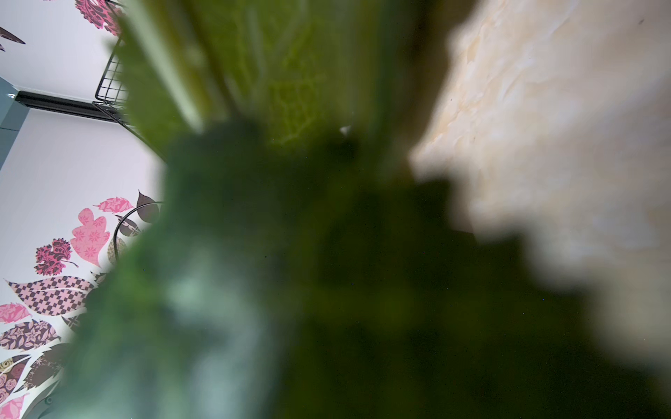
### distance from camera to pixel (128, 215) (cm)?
Close to 63.4cm.

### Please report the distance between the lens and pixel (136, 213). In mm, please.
It's roughly 639mm from the lens.

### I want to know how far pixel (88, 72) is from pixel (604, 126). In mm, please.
They're about 859mm apart.

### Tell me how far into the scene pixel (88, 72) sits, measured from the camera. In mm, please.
Roughly 552mm from the viewpoint.

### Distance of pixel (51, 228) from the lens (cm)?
It's about 59.8cm away.

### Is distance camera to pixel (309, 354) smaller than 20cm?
Yes

